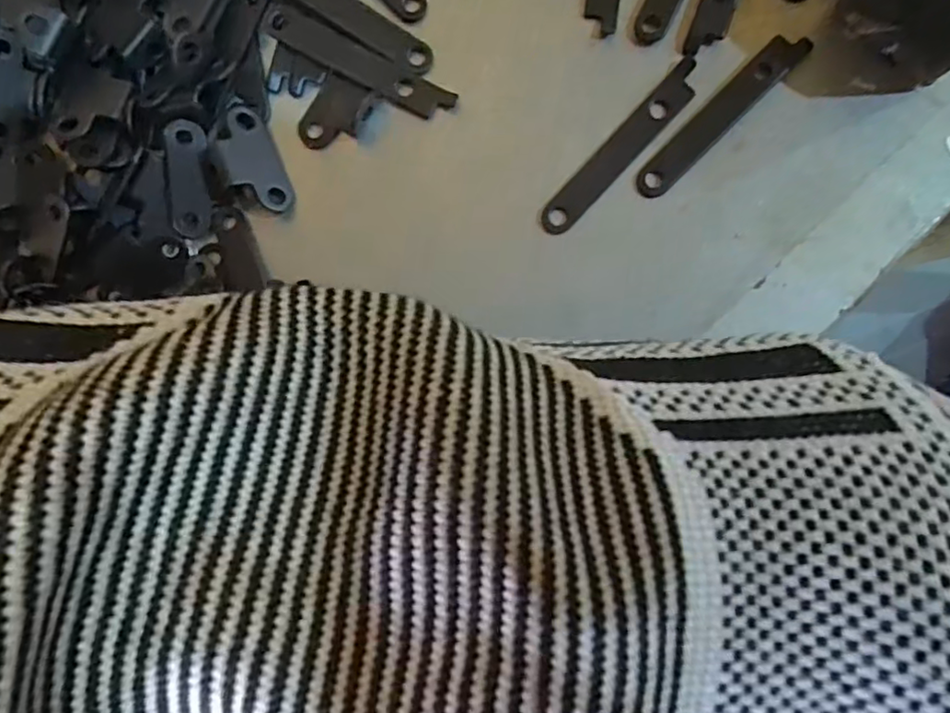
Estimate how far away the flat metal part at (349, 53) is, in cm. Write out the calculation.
Opposite edges: (268, 11), (451, 109)
True size ≈ 5.5 cm
Size in pixels = √((451 − 268)² + (109 − 11)²) = 208 px
Focal length ≈ 630 px
Distance from the camera = focal length × true size / size in pixels = 630 × 5.5 / 208 = 16.7 cm
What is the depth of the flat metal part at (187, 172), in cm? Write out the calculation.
Opposite edges: (183, 119), (192, 240)
True size ≈ 3.2 cm
Size in pixels = √((192 − 183)² + (240 − 119)²) = 121 px
Distance from the camera = focal length × true size / size in pixels = 630 × 3.2 / 121 = 16.7 cm
